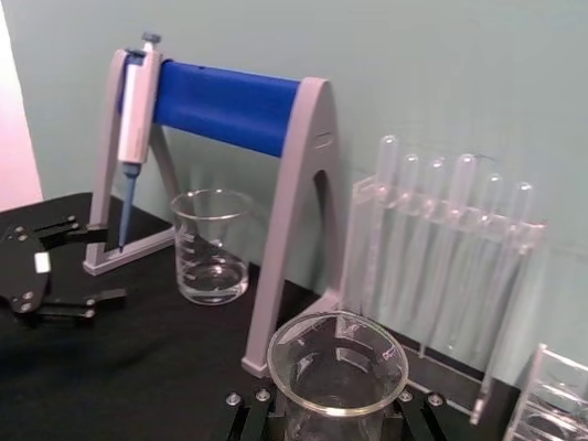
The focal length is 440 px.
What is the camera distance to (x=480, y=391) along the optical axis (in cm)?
37.2

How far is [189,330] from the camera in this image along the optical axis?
471mm

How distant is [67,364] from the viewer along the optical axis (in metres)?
0.418

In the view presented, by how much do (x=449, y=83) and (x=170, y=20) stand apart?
0.386 metres

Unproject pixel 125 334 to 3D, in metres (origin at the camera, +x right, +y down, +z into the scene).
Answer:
(-0.176, 0.120, 0.459)

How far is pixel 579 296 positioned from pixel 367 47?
0.964ft

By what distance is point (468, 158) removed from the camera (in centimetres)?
32.7

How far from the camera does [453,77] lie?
37.2 cm

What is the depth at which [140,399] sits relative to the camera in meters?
0.383

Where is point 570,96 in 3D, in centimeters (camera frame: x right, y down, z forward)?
(21.1, -9.5, 32.1)

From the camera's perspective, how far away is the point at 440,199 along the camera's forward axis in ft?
1.180

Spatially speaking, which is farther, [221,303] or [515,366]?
[221,303]

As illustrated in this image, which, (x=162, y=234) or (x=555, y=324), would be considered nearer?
(x=555, y=324)

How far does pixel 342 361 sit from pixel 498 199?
26.2 cm

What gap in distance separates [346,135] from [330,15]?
0.118 metres

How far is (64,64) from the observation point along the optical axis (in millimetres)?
775

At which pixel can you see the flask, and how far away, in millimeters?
[335,374], 162 millimeters

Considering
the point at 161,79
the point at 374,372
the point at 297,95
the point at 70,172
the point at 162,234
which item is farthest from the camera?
the point at 70,172
